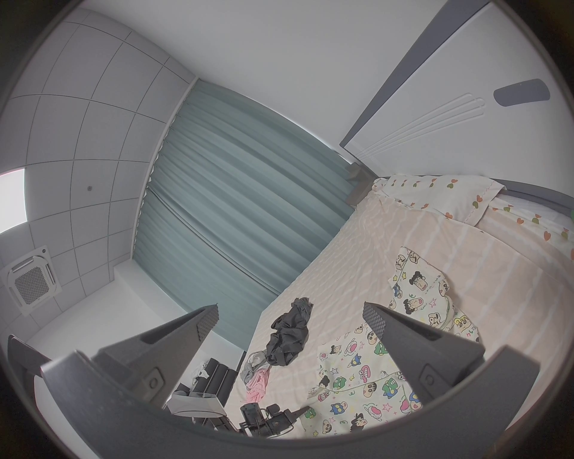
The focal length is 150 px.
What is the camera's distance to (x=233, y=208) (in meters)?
1.712

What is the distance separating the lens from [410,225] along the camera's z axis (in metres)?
0.423

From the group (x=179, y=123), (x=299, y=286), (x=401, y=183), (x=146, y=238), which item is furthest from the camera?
(x=146, y=238)

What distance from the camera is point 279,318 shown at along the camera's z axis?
965 millimetres

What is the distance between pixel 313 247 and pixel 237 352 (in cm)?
239.0

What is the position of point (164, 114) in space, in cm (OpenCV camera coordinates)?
(-157.9, -149.5, 136.0)

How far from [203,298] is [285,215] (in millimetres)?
1840

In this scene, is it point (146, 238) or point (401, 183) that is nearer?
point (401, 183)

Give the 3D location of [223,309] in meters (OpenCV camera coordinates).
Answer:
(-0.960, 1.216, 2.112)

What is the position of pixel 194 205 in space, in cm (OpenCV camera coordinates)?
(-116.7, -30.9, 177.4)

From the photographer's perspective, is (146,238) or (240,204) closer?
(240,204)

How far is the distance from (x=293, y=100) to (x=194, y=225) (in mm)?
1786

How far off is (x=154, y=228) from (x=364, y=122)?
2.852m

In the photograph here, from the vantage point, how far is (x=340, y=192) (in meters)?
1.567

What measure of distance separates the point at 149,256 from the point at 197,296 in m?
1.147

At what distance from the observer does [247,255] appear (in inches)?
71.90

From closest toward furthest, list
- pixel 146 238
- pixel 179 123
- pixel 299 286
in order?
pixel 299 286
pixel 179 123
pixel 146 238

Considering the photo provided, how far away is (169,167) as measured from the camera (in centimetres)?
170.3

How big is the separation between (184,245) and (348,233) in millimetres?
2078

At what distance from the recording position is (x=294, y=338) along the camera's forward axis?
704 mm

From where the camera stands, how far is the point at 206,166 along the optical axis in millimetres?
1638

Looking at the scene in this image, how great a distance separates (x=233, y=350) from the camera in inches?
88.10
